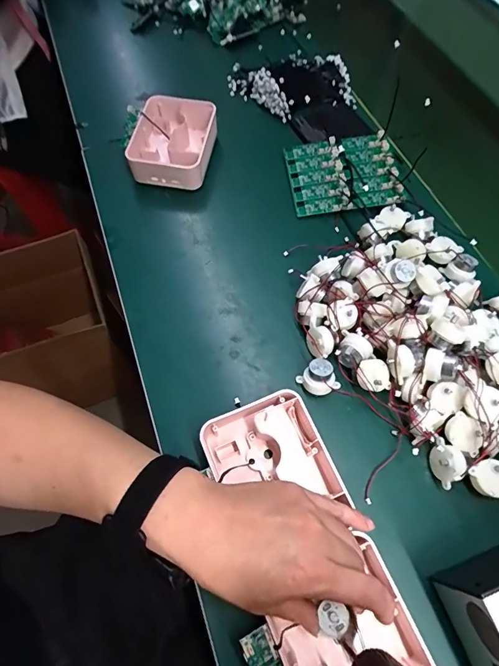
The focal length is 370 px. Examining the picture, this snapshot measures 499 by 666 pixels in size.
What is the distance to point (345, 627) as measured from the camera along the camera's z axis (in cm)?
27.6

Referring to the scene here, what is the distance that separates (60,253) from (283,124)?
66.8cm

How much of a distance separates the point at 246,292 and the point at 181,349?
4.04 inches

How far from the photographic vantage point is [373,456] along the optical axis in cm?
36.4

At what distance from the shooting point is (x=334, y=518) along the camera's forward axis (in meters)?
0.281

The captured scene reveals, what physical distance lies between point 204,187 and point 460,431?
1.408 ft

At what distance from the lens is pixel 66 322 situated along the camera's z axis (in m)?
1.167

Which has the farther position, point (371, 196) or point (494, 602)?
point (371, 196)

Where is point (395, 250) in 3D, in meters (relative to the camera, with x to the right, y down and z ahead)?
(0.173, -0.098, 0.442)

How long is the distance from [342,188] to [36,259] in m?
0.794

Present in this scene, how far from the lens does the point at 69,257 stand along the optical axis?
38.47 inches

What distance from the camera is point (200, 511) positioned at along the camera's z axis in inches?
9.94

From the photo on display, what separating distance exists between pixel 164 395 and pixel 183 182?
28.0 cm

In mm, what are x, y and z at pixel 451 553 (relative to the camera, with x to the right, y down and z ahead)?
(178, 194, 328)

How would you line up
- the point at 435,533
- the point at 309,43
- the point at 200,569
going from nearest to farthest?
1. the point at 200,569
2. the point at 435,533
3. the point at 309,43

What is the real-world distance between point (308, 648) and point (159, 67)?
0.806 meters

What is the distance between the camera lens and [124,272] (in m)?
0.446

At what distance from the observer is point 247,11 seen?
0.643 m

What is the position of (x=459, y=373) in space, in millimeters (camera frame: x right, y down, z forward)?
(206, 39, 366)

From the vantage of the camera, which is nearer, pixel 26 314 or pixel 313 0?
pixel 313 0

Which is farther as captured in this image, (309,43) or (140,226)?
(309,43)

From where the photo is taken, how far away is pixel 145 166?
467 millimetres

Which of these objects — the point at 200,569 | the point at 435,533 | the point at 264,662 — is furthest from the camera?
the point at 435,533
